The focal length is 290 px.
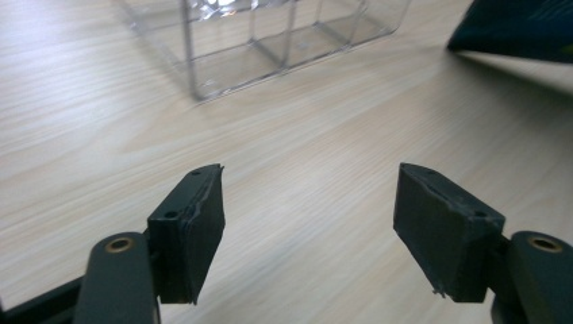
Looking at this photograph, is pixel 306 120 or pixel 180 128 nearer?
pixel 180 128

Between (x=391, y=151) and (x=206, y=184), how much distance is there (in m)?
0.16

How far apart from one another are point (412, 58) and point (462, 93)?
0.06 metres

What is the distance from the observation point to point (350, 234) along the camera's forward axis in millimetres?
164

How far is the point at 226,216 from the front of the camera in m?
0.16

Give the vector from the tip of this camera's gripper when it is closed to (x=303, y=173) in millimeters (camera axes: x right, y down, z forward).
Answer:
(1, 0, 72)

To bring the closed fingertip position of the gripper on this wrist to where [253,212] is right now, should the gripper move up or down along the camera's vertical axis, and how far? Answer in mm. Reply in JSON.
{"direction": "down", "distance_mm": 21}

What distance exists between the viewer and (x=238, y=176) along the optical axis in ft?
0.58

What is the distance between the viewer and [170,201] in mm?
76

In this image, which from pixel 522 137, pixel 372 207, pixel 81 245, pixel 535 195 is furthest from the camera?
pixel 522 137

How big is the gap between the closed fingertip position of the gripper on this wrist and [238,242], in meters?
0.06

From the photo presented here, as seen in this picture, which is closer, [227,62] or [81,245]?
[81,245]

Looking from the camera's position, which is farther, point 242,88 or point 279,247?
point 242,88

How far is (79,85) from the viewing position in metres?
0.20

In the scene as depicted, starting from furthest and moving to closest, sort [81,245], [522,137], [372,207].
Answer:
[522,137] → [372,207] → [81,245]

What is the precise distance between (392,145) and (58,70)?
0.25m

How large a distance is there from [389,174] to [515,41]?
19.1 cm

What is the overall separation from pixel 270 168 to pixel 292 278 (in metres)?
0.07

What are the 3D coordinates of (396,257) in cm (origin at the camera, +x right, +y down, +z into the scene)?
(6.0, 5.2, 16.0)

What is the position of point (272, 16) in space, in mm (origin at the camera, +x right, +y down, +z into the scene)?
(-15, -153, 308)

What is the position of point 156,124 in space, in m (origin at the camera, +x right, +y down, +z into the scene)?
(-0.085, -0.025, 0.191)

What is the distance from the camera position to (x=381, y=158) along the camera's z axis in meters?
0.20

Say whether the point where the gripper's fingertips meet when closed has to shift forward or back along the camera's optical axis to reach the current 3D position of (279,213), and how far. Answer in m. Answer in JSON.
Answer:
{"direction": "forward", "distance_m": 0.052}

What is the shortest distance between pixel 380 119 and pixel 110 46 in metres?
0.22

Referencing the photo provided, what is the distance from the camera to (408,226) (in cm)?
9.1

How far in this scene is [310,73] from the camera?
0.833 feet

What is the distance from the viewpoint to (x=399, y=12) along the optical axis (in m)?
0.37
